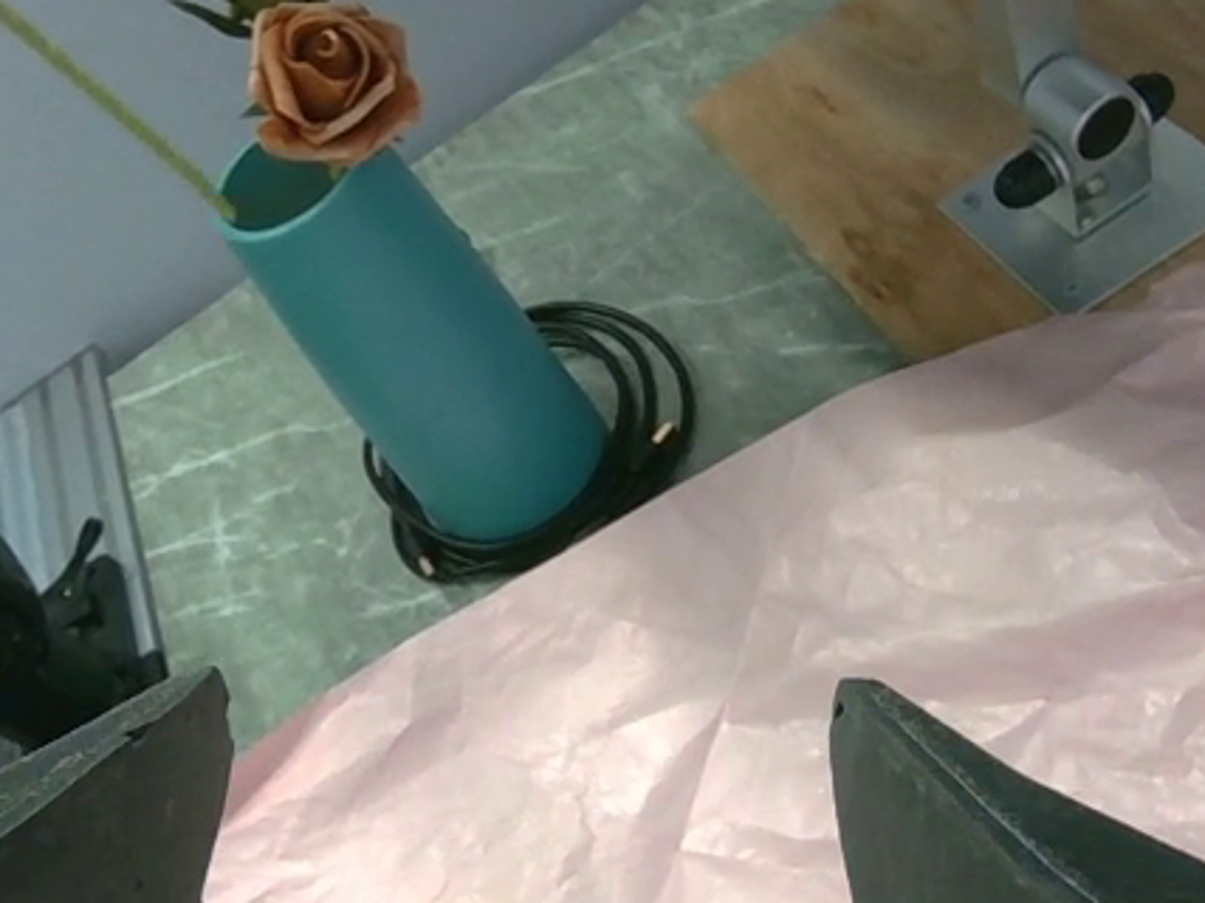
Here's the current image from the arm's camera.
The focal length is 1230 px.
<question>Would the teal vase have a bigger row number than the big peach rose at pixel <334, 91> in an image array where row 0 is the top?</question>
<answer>Yes.</answer>
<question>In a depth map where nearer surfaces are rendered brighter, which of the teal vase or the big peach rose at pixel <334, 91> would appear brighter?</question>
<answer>The big peach rose.</answer>
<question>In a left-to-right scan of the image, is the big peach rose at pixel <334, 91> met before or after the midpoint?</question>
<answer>Before.</answer>
